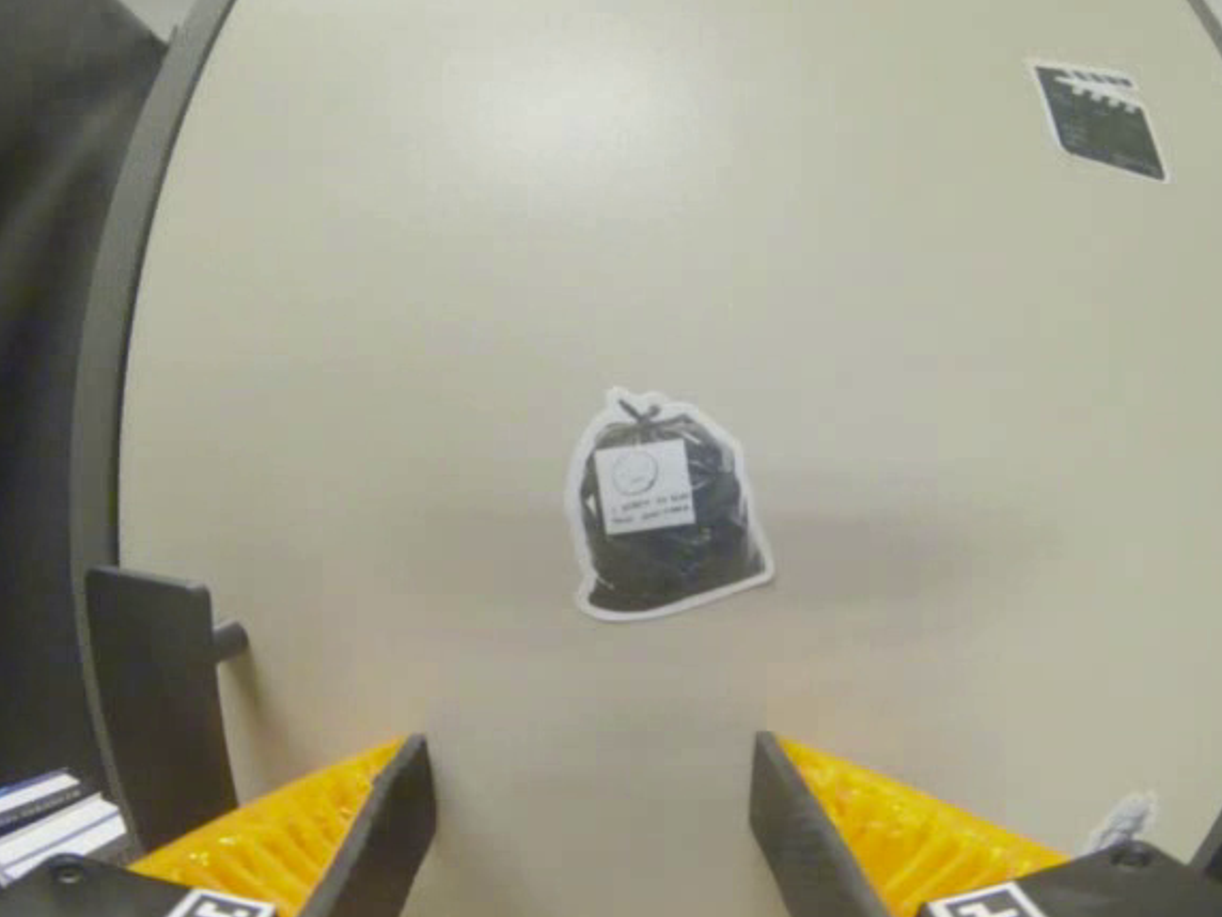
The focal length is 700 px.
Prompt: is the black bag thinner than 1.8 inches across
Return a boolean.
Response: true

